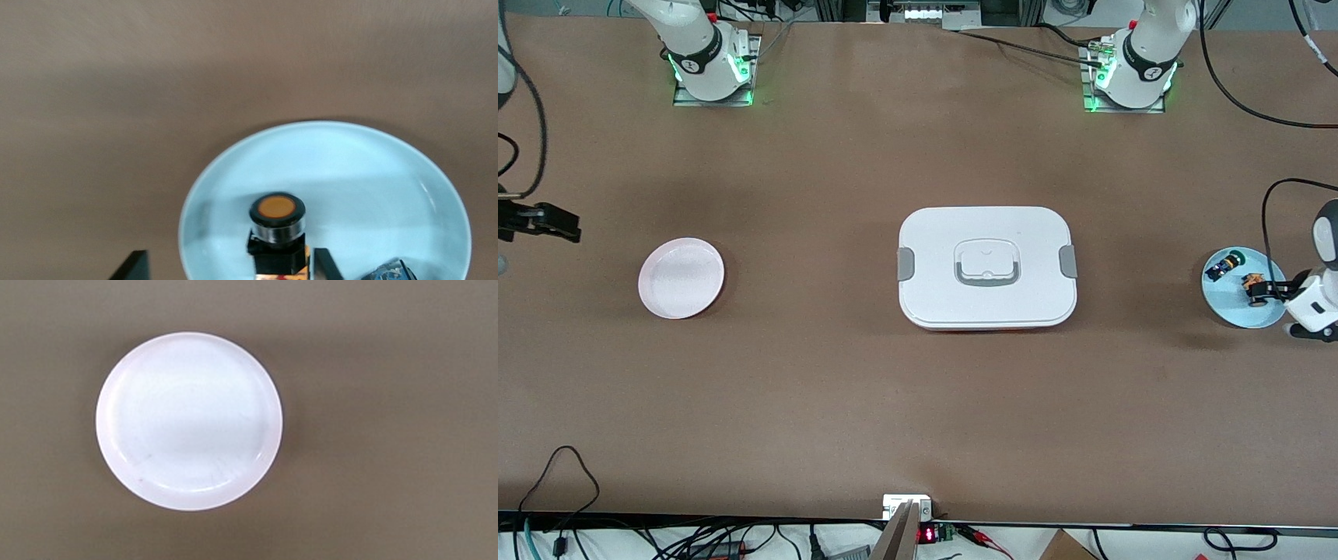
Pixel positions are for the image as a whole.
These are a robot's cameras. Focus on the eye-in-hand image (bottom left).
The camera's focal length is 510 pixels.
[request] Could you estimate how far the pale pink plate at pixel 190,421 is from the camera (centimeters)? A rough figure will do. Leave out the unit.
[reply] 53
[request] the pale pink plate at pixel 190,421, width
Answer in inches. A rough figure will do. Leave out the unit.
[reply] 7
